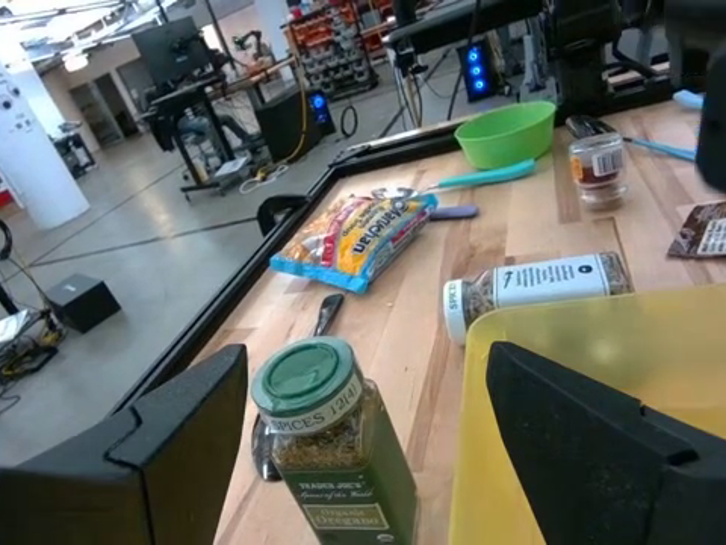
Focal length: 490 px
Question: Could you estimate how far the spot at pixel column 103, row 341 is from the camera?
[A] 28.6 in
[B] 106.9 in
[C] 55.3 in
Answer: [B] 106.9 in

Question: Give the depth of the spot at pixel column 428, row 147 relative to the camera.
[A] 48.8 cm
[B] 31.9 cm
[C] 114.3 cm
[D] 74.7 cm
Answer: [D] 74.7 cm

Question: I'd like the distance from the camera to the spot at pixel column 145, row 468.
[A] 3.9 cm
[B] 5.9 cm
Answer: [B] 5.9 cm

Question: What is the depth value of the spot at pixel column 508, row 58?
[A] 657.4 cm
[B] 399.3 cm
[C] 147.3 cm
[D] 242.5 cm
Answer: [B] 399.3 cm

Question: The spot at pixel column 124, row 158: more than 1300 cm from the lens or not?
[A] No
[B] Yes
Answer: [A] No

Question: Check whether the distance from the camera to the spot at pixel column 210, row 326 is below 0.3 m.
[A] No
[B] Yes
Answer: [A] No

